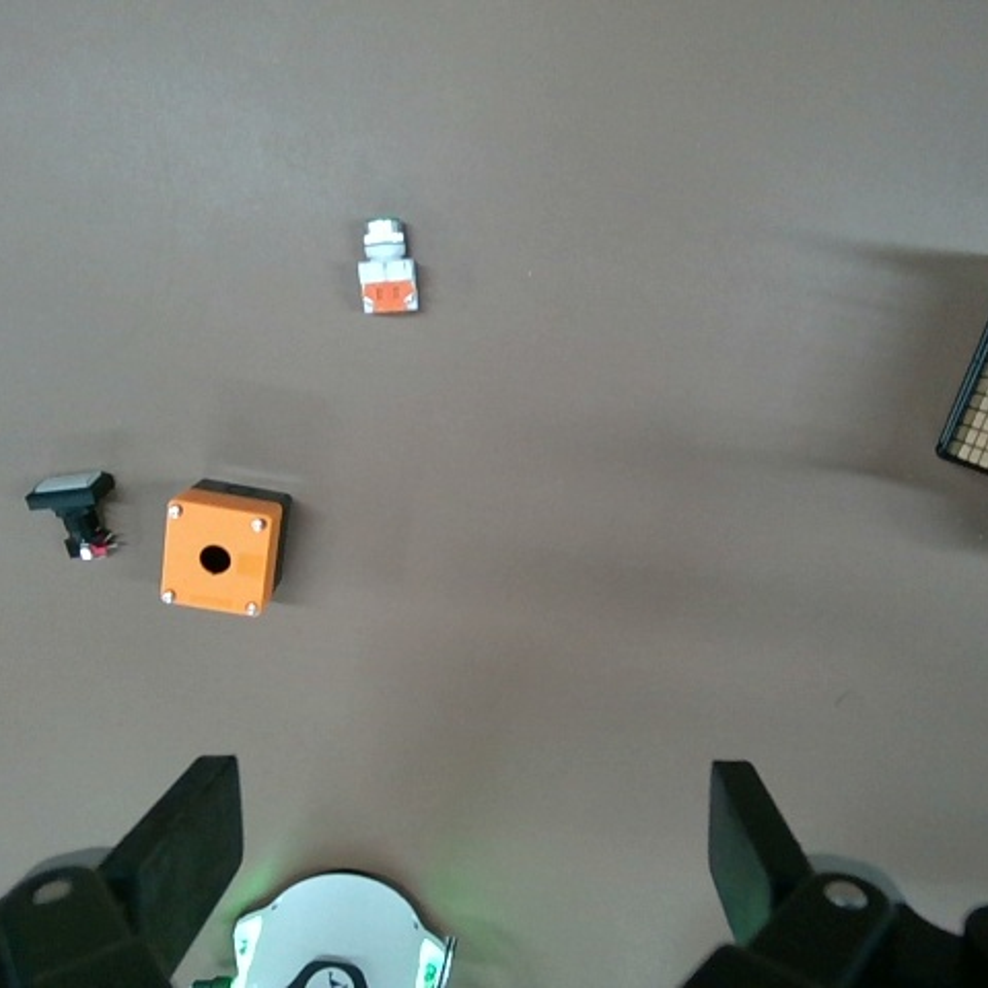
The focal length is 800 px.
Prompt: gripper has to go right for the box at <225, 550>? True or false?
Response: False

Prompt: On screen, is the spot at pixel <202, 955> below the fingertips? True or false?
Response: True.

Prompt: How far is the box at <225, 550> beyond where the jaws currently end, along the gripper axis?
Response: 15.6 in more.

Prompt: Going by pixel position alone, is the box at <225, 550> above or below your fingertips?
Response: In the image, the box at <225, 550> is above the fingertips.

